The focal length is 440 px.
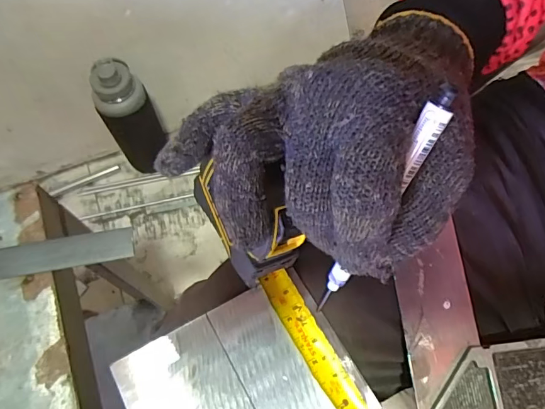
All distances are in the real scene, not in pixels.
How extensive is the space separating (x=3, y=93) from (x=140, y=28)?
256mm

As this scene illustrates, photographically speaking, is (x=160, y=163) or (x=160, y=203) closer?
(x=160, y=163)

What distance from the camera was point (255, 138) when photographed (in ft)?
0.622

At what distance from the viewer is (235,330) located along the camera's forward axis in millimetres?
236

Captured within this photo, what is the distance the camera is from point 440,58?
0.216 metres

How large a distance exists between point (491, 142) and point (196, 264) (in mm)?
682

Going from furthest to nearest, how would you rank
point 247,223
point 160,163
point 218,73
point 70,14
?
point 218,73 → point 70,14 → point 160,163 → point 247,223

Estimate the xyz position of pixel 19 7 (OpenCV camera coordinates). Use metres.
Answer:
(-0.368, -0.286, 0.635)

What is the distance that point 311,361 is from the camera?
22.9cm

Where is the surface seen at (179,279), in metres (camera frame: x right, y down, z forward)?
(-0.187, 0.150, 0.874)

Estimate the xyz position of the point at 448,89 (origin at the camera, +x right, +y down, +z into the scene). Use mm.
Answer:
(71, -46, 176)

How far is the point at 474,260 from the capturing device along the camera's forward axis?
265 mm

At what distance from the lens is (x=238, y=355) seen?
0.232 m

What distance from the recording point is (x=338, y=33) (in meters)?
0.966

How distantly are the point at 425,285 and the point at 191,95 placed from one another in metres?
0.807

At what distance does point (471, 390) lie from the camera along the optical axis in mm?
239

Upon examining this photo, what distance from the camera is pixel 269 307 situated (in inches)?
9.48

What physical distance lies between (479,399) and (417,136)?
0.505 feet

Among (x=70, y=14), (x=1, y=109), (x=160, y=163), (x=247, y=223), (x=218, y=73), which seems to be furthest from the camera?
(x=218, y=73)

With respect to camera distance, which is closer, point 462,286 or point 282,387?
point 282,387

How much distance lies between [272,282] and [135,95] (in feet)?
2.037

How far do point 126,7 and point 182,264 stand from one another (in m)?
0.482

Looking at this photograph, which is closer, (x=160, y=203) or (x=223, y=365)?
(x=223, y=365)
